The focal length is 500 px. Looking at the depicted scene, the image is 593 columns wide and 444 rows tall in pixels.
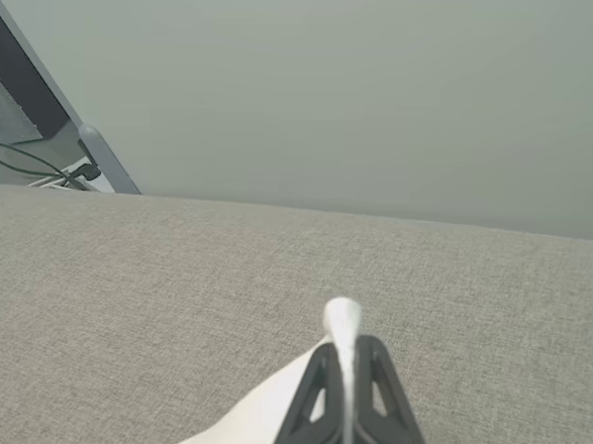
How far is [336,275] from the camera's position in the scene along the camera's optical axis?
0.240 meters

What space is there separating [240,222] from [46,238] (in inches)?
6.05

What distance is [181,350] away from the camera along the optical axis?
0.745 ft

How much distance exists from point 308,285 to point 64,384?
12.3 centimetres

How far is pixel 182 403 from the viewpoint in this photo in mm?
200

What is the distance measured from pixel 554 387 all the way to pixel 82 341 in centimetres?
22.0

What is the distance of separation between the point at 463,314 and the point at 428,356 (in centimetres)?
2.6

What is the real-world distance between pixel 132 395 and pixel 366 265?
12.1 centimetres

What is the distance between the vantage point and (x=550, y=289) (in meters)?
0.196

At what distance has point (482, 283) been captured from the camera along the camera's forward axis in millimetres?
210

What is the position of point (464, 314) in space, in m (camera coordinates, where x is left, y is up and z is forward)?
(-0.068, -0.037, 0.196)

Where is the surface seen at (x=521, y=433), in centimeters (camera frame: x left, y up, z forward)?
(-7.2, -6.7, 14.6)

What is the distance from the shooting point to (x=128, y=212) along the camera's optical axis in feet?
1.217

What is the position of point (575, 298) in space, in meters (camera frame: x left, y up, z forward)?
(-0.111, -0.030, 0.188)

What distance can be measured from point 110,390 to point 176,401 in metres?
0.038

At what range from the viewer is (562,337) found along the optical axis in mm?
173

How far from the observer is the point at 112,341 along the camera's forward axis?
0.249 meters

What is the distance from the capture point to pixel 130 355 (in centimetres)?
23.5
